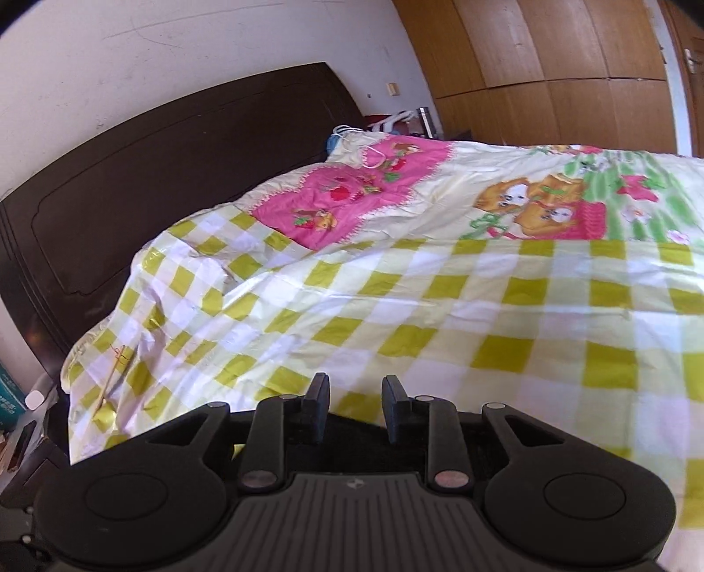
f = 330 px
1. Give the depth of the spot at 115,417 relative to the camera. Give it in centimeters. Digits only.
42.1
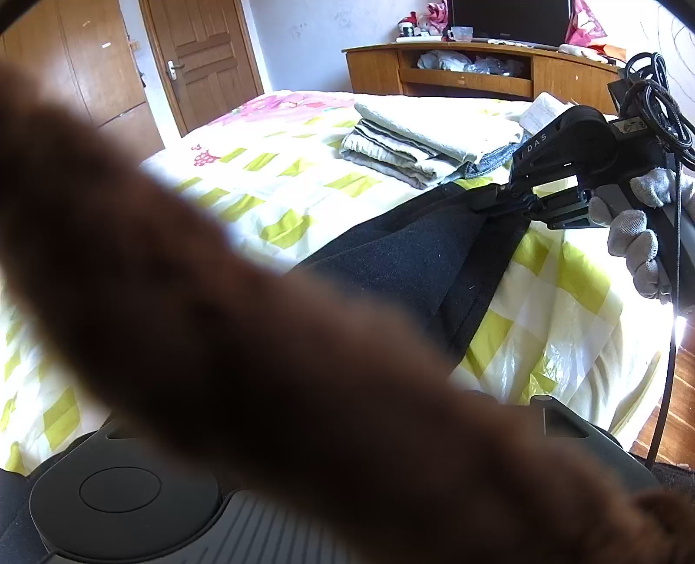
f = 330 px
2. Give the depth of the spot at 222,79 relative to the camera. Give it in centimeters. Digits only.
230.6
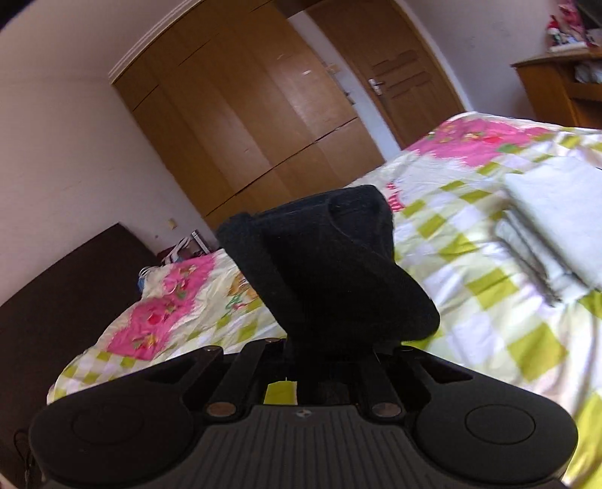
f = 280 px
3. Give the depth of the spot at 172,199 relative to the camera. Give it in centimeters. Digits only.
226.7
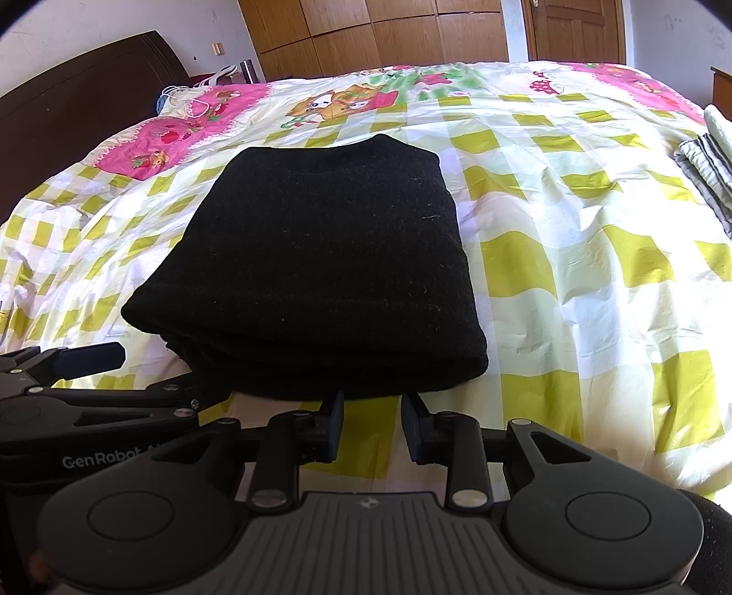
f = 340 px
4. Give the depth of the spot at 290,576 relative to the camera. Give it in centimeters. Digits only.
3.9
